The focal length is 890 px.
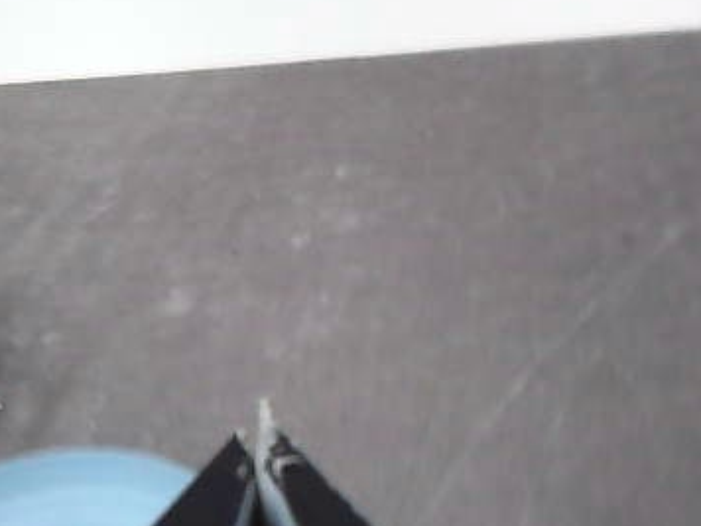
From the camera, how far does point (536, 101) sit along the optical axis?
65.4cm

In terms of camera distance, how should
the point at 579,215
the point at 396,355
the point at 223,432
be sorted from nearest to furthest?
the point at 223,432
the point at 396,355
the point at 579,215

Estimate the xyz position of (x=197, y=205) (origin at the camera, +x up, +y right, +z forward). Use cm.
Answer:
(3.9, -10.2, 58.9)

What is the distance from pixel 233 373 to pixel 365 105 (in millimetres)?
304

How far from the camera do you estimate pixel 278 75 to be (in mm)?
755

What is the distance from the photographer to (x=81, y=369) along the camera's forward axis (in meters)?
0.46

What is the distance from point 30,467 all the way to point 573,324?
0.879ft

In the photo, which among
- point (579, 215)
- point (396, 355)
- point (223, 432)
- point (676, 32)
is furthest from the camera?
point (676, 32)

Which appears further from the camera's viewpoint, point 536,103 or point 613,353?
point 536,103

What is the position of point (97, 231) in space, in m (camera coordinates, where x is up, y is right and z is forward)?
(0.021, -0.168, 0.577)

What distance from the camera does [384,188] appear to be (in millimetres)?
581

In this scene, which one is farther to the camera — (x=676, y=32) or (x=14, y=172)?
(x=676, y=32)

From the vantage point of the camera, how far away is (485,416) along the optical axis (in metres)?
0.41

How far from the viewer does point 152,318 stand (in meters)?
0.49

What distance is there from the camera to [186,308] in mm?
497

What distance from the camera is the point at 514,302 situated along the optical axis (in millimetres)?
471

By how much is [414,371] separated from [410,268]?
8.6cm

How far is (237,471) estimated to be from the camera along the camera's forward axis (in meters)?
0.11

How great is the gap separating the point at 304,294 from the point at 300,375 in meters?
0.07

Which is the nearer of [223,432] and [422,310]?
[223,432]

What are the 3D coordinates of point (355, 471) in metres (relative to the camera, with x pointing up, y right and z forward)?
(-0.091, 0.002, 0.388)

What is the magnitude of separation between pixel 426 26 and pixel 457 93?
0.10m

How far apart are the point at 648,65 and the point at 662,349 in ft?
1.05
